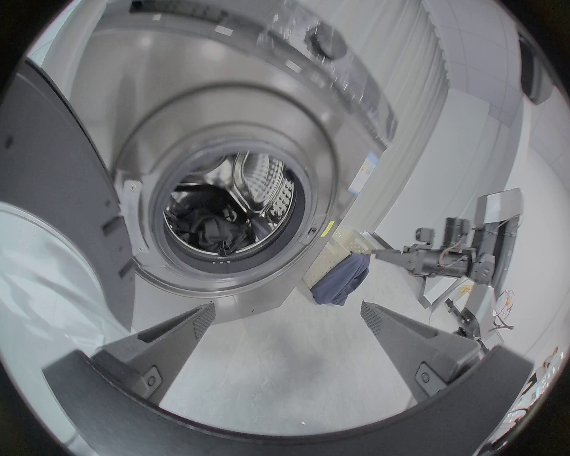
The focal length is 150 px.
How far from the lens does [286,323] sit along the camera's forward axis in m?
0.632

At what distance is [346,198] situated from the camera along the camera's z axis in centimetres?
38.2

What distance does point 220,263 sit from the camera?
37.1 centimetres

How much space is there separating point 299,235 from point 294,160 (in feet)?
0.634

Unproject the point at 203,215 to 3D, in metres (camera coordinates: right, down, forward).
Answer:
(-0.258, -0.038, 0.453)

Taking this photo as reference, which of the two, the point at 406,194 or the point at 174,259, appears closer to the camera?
the point at 174,259

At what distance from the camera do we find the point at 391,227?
2.073m

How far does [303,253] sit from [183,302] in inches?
14.13

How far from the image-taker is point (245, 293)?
43.7 centimetres

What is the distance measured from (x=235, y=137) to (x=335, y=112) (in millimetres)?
167

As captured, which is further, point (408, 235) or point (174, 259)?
point (408, 235)

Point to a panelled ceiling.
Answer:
(475,36)

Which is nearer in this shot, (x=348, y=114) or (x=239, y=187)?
(x=348, y=114)

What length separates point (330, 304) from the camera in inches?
32.43

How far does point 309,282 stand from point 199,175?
2.508 feet

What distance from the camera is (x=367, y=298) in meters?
1.001

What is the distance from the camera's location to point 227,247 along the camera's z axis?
1.356ft

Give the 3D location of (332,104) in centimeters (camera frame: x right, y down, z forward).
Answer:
(7.6, -19.5, 19.9)

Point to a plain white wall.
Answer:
[462, 166]
